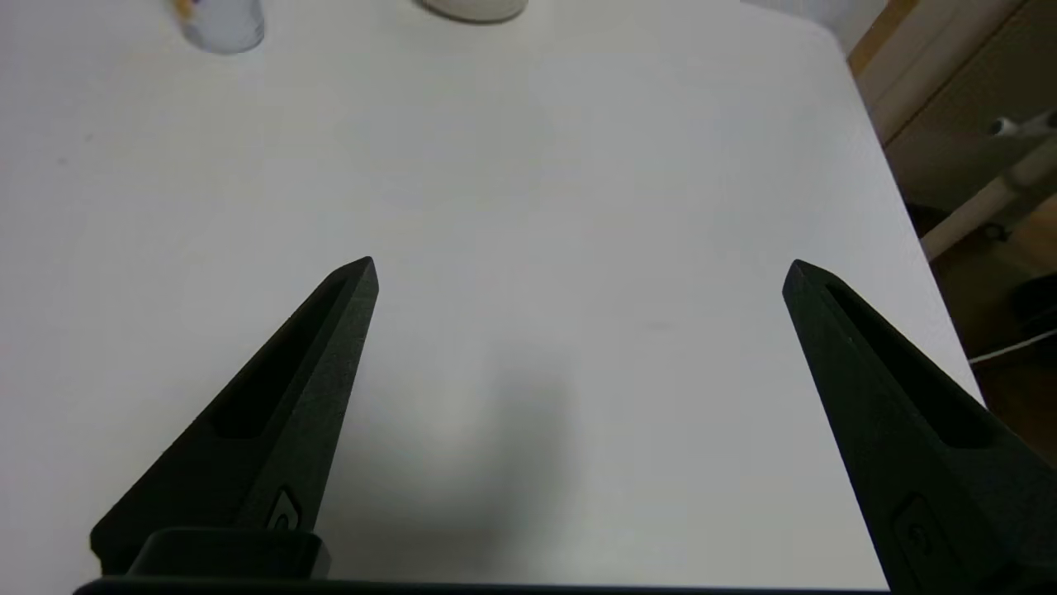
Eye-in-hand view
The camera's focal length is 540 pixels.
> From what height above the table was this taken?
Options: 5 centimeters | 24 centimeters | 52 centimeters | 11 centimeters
24 centimeters
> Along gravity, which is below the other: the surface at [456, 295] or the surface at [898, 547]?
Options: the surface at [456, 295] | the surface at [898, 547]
the surface at [456, 295]
